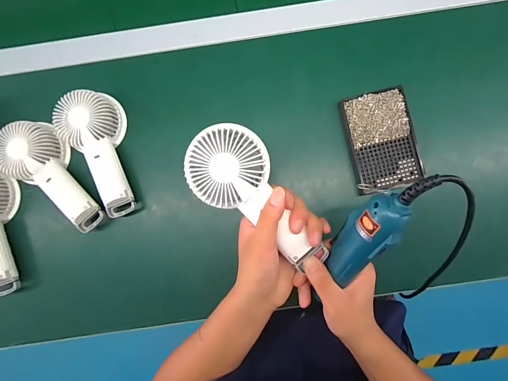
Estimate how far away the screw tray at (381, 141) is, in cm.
43.2
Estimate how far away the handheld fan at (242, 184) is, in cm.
31.8
